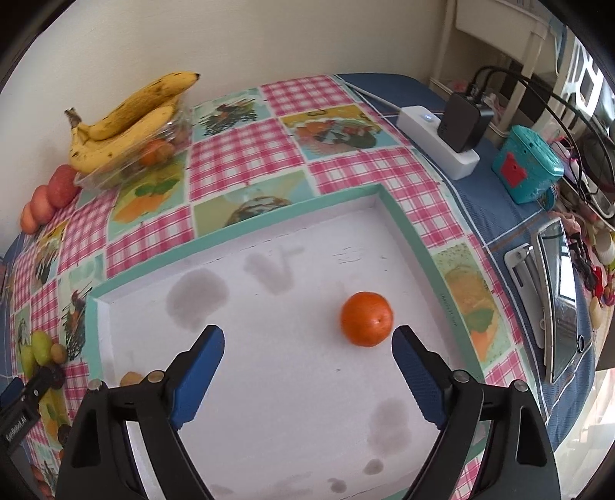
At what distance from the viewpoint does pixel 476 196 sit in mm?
205

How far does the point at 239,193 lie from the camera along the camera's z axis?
207mm

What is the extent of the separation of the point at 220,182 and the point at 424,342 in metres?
0.231

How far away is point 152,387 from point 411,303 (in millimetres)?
170

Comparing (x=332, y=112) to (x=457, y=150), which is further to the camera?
(x=332, y=112)

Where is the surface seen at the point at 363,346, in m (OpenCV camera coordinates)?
(0.037, 0.052, 0.142)

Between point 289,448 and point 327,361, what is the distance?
7.1cm

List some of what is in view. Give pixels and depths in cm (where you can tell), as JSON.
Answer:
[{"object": "phone", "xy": [561, 304]}, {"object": "white power strip", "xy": [442, 142], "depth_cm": 20.8}, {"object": "teal box", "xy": [529, 164]}, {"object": "orange", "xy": [367, 318], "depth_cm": 13.5}]

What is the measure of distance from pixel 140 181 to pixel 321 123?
0.791 ft

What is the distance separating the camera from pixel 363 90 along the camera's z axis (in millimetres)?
299

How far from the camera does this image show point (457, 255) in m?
0.182

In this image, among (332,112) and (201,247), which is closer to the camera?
(201,247)

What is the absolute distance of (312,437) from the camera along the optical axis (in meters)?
0.130

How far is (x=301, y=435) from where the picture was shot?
13.1 centimetres

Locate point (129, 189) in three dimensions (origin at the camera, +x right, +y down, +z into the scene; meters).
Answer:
(-0.227, -0.097, 0.229)

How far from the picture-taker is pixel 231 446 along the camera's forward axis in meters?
0.127

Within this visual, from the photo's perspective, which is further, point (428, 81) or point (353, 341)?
point (428, 81)

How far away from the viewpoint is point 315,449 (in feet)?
0.414
